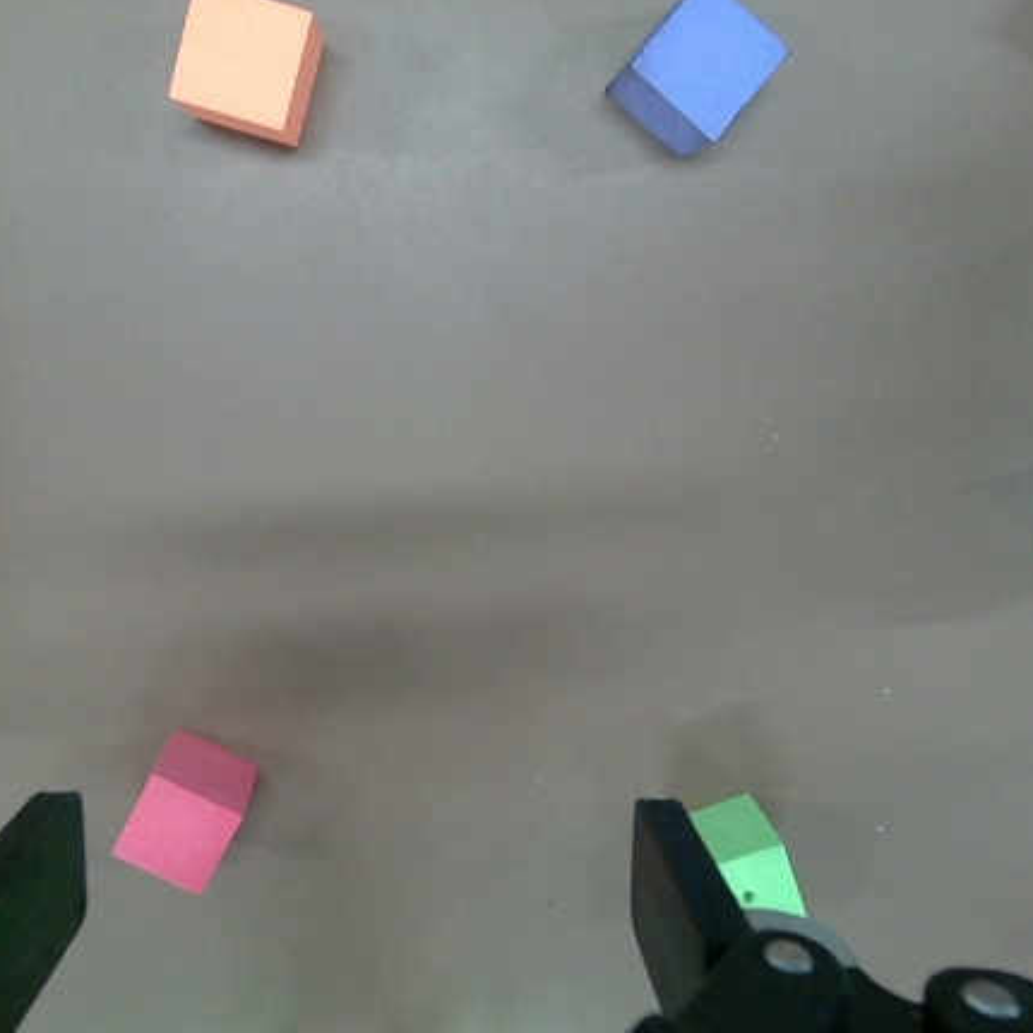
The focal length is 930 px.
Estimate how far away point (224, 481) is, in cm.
56.3
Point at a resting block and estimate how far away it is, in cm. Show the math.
Position in the image: (190, 805)
Edges: (146, 790), (234, 834)
Apparent size = √((234 − 146)² + (834 − 790)²) = 98 px
Real size ≈ 5.7 cm
Distance from the camera = focal length × real size ÷ apparent size = 930 × 5.7 ÷ 98 = 54.1 cm
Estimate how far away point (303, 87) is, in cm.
49.6
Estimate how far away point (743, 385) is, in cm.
56.0
